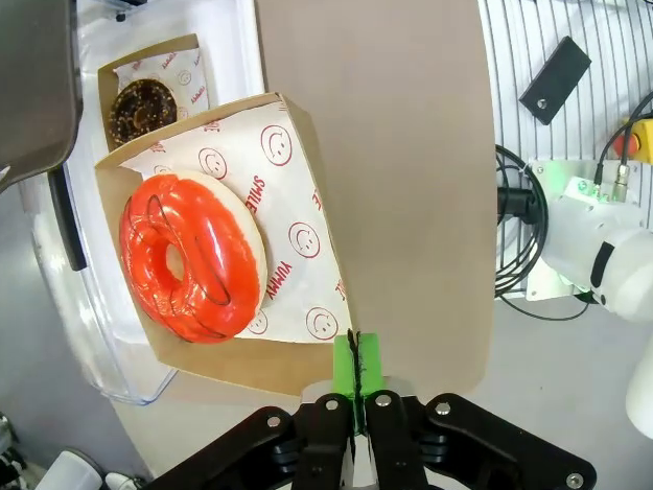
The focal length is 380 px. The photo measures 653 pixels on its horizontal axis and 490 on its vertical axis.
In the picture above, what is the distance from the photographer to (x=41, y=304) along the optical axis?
1.696 metres

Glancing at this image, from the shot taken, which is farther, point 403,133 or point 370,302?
point 370,302

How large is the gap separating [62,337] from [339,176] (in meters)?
2.114

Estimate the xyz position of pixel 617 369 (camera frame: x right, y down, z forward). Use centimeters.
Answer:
(132.6, 55.9, 128.8)

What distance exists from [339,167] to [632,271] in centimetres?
36.0

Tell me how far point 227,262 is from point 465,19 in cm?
38.0

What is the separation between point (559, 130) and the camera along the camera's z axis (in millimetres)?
502

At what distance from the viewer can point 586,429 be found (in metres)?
1.480

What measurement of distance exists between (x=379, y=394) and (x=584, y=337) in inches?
61.39

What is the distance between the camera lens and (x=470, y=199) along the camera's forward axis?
416 millimetres

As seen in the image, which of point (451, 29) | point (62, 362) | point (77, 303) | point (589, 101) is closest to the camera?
point (77, 303)

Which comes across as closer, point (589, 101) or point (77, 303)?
point (77, 303)

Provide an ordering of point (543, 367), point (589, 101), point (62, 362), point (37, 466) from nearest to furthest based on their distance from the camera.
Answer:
point (589, 101)
point (543, 367)
point (62, 362)
point (37, 466)

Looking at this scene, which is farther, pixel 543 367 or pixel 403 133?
pixel 543 367

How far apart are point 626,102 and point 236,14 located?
622mm

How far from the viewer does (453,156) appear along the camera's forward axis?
0.403 m

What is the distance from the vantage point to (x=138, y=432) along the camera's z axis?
1914mm

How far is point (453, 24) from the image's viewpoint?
35.4 centimetres

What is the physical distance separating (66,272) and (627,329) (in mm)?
1801

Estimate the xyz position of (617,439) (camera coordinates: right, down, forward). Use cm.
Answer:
(177.1, 116.8, 157.2)

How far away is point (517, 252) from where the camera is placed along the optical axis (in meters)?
0.552

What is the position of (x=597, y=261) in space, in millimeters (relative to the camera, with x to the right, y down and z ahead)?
(333, 20, 383)

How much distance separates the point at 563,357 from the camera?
50.39 inches
